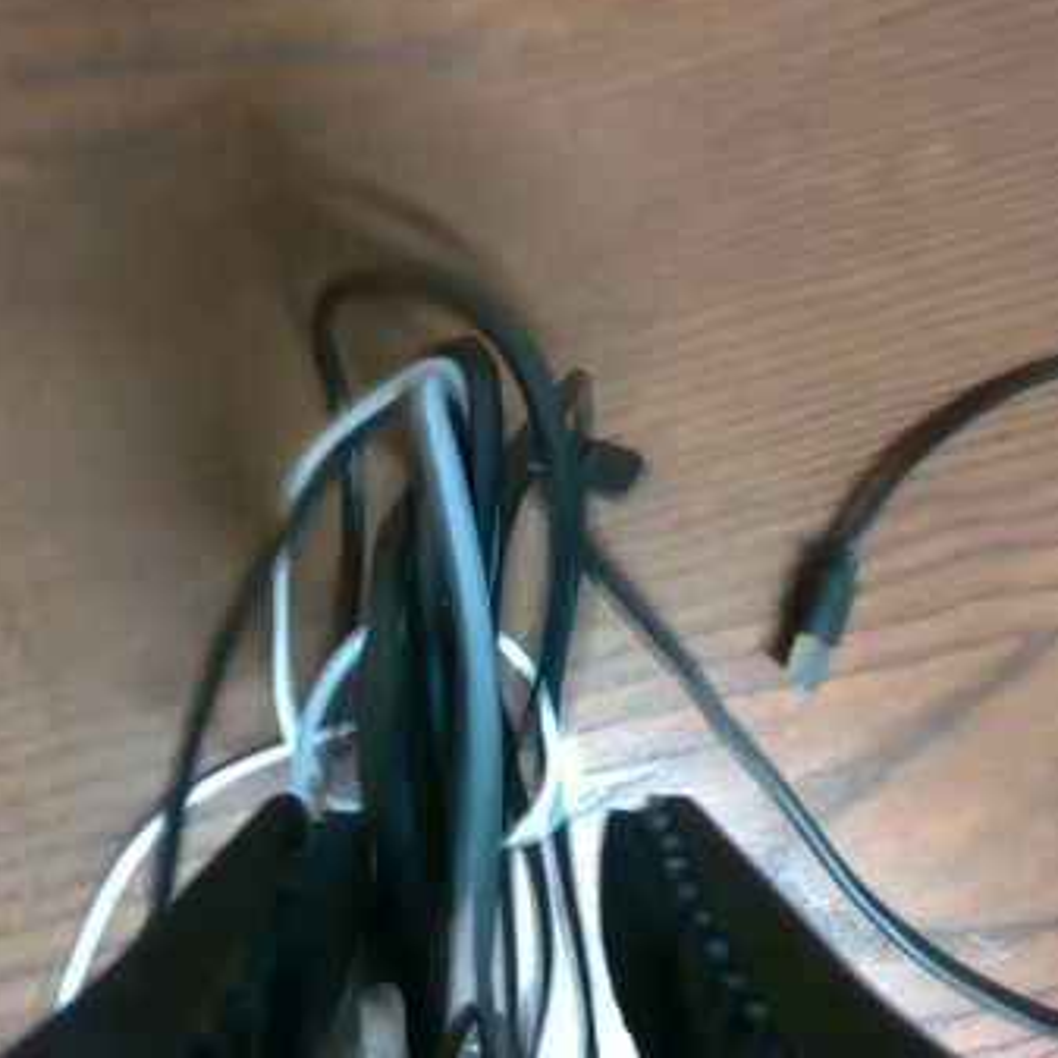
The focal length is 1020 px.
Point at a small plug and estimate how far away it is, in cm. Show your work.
Position in the image: (824, 598)
Endpoints: (798, 683), (836, 543)
Span in the image = sqrt((836 - 798)**2 + (683 - 543)**2) = 145 px
Real span ~ 3.6 cm
Depth = focal length * real span / span in the image = 1020 * 3.6 / 145 = 25.3 cm
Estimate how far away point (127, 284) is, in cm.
24.2
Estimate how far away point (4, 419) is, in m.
0.238
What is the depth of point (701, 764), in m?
0.251
